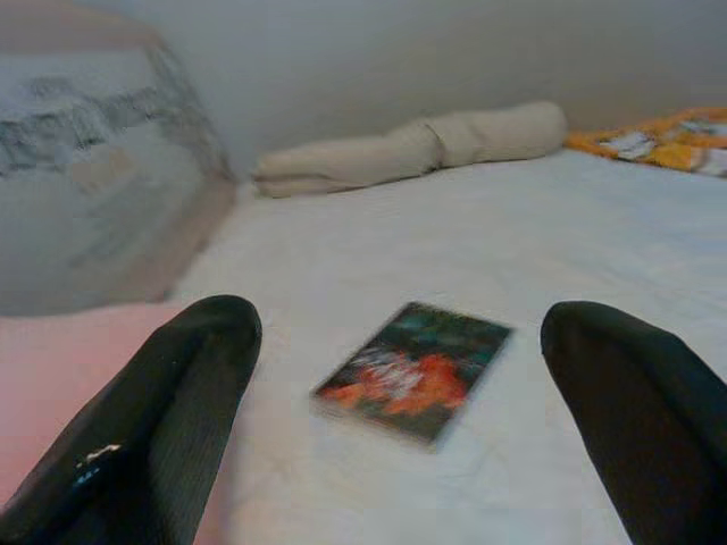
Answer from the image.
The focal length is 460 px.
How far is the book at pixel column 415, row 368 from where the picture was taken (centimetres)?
About 50.0 centimetres from the camera.
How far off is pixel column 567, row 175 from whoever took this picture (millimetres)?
Around 1054 millimetres.
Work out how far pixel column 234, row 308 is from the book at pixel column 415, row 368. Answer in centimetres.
Approximately 42.3 centimetres.
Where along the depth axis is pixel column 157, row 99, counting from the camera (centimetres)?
About 106.7 centimetres from the camera.
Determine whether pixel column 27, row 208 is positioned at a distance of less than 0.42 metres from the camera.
no
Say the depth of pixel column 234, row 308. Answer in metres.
Looks like 0.096 metres.
